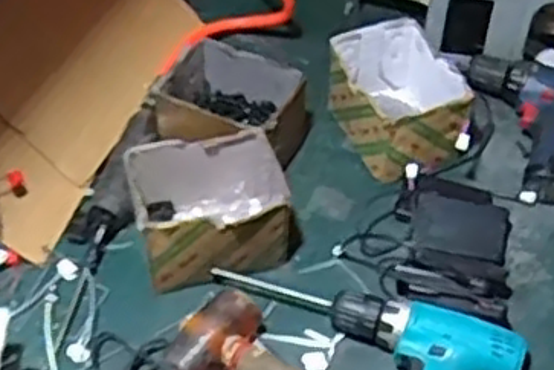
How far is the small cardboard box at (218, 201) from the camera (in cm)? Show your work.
Edges: (136, 225), (289, 190)
Actual size ≈ 15.7 cm
Apparent size = √((289 − 136)² + (225 − 190)²) = 157 px
Focal length ≈ 920 px
Depth = focal length × actual size ÷ apparent size = 920 × 15.7 ÷ 157 = 92.0 cm
